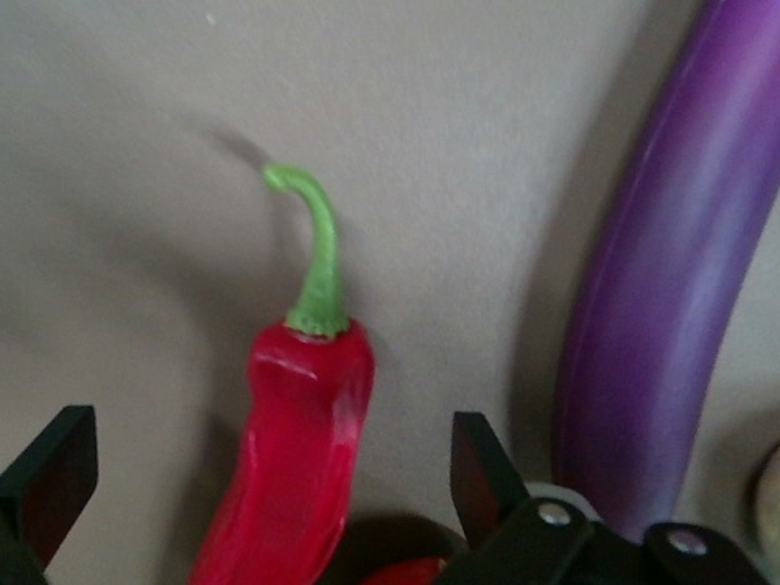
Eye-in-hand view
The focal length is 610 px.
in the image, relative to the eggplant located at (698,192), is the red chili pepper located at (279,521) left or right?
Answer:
left
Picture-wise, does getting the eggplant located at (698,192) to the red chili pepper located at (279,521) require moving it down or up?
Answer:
down
